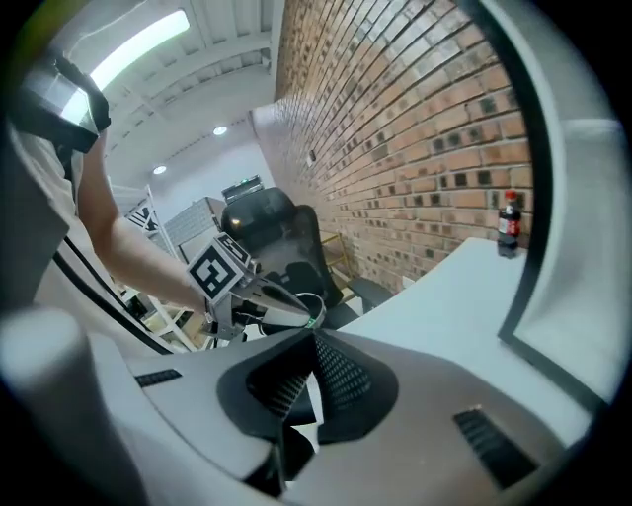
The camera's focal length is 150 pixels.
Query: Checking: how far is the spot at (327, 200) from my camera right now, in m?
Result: About 1.398 m.
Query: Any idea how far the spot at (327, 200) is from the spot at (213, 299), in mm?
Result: About 1378 mm.
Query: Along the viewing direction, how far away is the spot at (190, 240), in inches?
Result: About 88.8 in.
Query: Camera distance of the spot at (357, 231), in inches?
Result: About 43.5 in.
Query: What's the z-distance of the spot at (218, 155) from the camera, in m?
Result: About 4.437 m.
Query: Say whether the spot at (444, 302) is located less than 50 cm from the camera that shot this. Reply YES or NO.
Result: YES.
